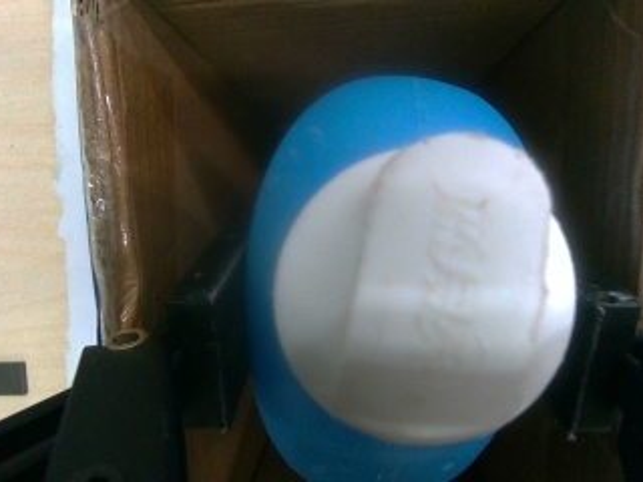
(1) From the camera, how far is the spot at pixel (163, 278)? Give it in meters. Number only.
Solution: 0.085
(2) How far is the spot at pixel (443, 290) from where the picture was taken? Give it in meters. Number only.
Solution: 0.060
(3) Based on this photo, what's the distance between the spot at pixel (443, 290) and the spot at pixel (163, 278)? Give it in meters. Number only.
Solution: 0.053
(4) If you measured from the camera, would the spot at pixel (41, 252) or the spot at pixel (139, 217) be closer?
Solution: spot at pixel (139, 217)
